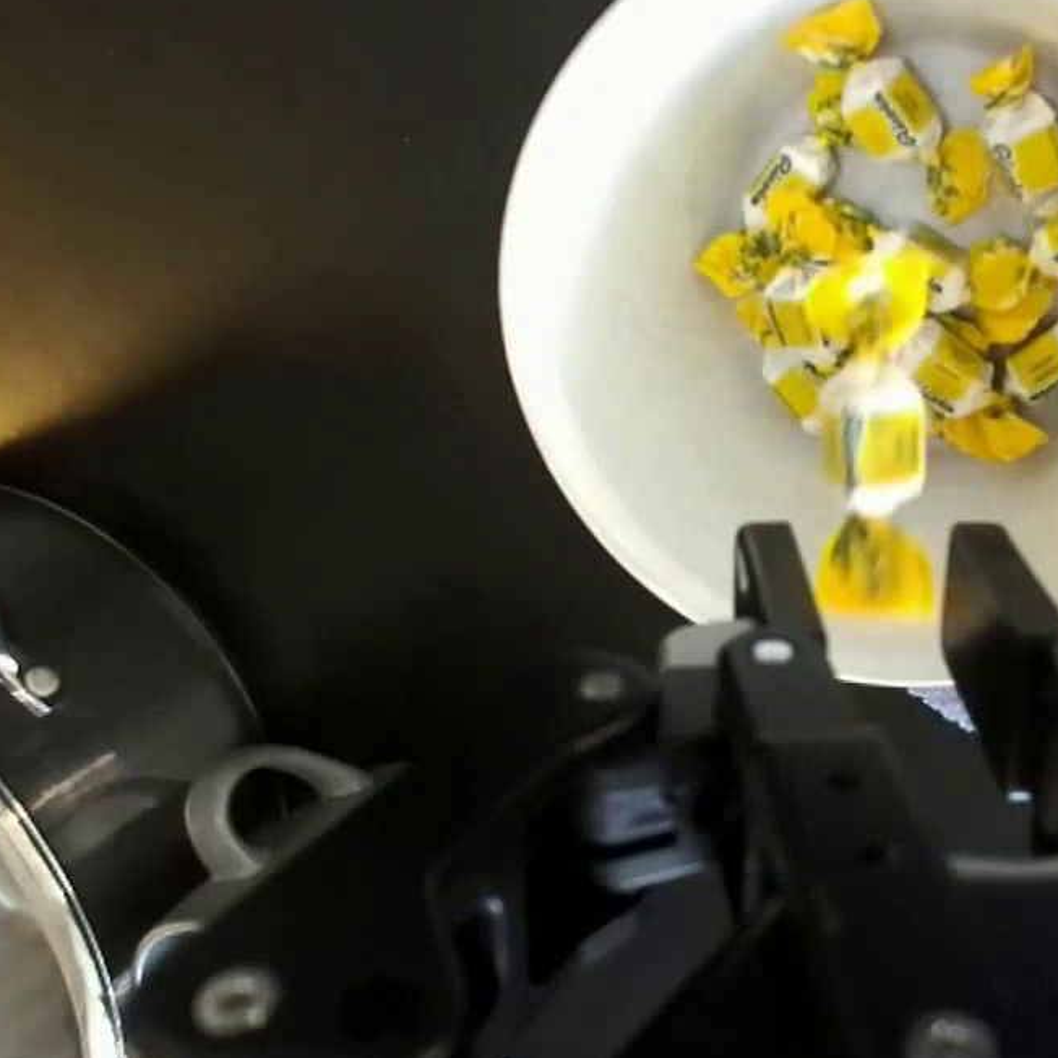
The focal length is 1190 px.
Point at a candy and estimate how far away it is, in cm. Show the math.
Pixel: (1023, 125)
Edge pixels: (995, 66), (1056, 211)
Size in the image = √((1056 − 995)² + (211 − 66)²) = 157 px
Real size ≈ 3.4 cm
Depth = focal length × real size / size in the image = 1190 × 3.4 / 157 = 25.8 cm
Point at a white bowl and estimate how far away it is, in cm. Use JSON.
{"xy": [677, 450], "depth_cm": 29.2}
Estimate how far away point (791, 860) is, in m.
0.088
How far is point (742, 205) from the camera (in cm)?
29.8
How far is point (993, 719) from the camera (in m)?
0.156
